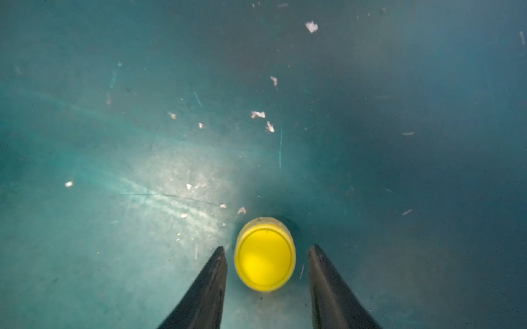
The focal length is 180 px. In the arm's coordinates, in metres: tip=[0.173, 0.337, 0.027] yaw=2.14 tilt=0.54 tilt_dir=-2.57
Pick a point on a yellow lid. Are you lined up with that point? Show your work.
Yellow lid: pixel (264, 254)
Where the gripper would land: (264, 259)
Gap right in the picture ≈ 0.000 m
Gap up in the picture ≈ 0.002 m
Picture right, in the arm's axes = (cos(yaw), sin(yaw)) = (cos(2.14), sin(2.14)) = (-0.539, 0.842)
Picture up, in the arm's axes = (-sin(yaw), cos(yaw)) = (-0.842, -0.539)
Move = gap right * picture right + gap up * picture up = 0.000 * (-0.539, 0.842) + 0.002 * (-0.842, -0.539) = (-0.002, -0.001) m
Target = tip + move = (0.173, 0.337) + (-0.002, -0.001) = (0.171, 0.336) m
Distance to move = sqrt((-0.002)^2 + (-0.001)^2) = 0.002 m
Lined up (within 0.02 m)? 0.002 < 0.02, so yes
